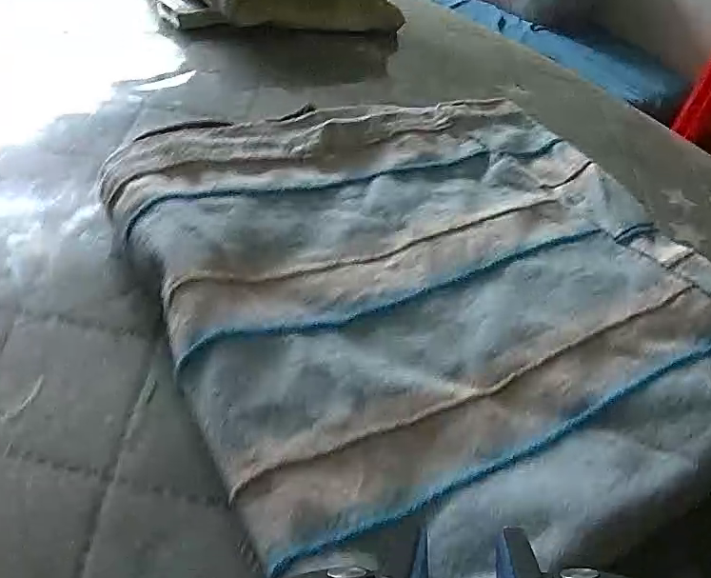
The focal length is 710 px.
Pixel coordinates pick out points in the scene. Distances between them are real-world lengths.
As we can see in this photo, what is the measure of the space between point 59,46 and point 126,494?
328 mm

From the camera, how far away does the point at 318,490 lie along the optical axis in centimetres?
16.7

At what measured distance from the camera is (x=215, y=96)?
0.368 metres

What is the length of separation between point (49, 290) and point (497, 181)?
180mm

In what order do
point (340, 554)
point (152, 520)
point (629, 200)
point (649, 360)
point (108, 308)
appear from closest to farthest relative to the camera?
1. point (340, 554)
2. point (152, 520)
3. point (649, 360)
4. point (108, 308)
5. point (629, 200)

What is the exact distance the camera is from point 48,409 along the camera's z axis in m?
0.200

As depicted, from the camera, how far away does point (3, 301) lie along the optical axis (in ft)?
0.758

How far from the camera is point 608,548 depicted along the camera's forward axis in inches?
6.64

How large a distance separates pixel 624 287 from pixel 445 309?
2.69 inches

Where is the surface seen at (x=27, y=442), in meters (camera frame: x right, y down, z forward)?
(-0.098, 0.042, 0.190)

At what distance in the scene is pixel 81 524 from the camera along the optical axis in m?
0.173

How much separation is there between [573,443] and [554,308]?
0.169ft

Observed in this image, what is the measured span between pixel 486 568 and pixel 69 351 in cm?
14.8

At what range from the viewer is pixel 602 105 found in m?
0.462

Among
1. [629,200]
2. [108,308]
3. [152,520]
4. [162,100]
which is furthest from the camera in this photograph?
[162,100]

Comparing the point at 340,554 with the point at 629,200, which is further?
the point at 629,200

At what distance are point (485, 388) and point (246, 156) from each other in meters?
0.130

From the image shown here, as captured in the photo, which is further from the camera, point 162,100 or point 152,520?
point 162,100

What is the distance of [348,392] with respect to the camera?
0.189 meters

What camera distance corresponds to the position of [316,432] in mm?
178

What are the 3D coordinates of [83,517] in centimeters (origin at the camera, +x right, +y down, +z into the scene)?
(-7.6, 5.9, 17.5)

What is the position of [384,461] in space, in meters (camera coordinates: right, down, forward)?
(0.007, 0.044, 0.177)

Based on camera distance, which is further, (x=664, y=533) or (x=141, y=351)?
(x=141, y=351)
